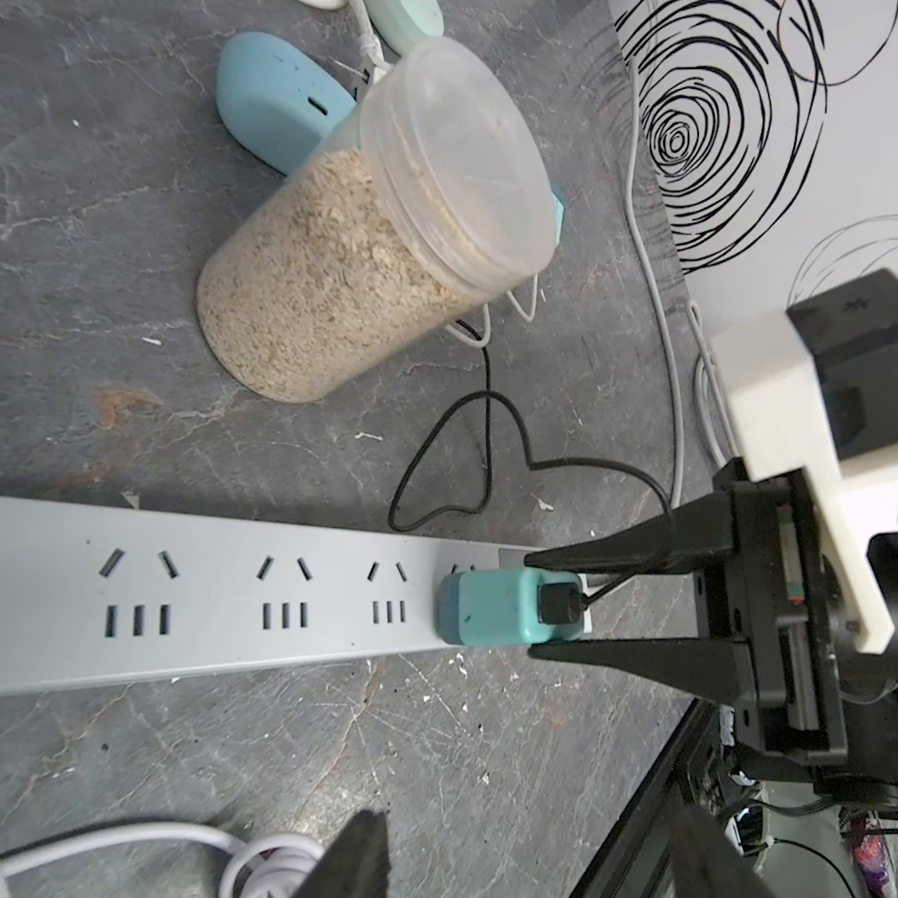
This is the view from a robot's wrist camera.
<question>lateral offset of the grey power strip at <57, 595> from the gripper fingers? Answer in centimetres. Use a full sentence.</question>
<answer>Measured left/right from the fingertips, the grey power strip at <57, 595> sits 12.7 centimetres to the left.</answer>
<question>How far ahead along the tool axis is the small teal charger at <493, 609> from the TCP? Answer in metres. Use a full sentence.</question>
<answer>Along the gripper's pointing direction, the small teal charger at <493, 609> lies ahead of the fingertips by 0.124 metres.</answer>
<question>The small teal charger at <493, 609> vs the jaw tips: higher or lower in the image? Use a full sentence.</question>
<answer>In the image, the small teal charger at <493, 609> appears higher than the jaw tips.</answer>
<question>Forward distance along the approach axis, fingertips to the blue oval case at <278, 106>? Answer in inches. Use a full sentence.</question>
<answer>The approach-axis offset between the TCP and the blue oval case at <278, 106> is 8.1 inches.</answer>
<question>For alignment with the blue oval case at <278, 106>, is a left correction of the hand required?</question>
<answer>Yes</answer>
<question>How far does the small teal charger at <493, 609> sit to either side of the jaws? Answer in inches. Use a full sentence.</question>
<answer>The sideways correction needed to align the end effector with the small teal charger at <493, 609> is 0.5 inches to the left.</answer>
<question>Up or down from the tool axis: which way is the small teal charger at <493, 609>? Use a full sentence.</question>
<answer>In the tool frame, pointing straight at the small teal charger at <493, 609> requires the gripper to move down.</answer>
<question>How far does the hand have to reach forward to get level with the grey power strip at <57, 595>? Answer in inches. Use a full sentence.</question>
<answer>Projected onto the approach axis, the distance from the fingertips to the grey power strip at <57, 595> comes to 2.6 inches.</answer>
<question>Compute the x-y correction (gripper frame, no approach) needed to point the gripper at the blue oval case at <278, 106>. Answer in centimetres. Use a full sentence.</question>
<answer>To line the gripper up with the blue oval case at <278, 106> in its own frame, it should move 9.8 centimetres to the left and 11.0 centimetres up.</answer>
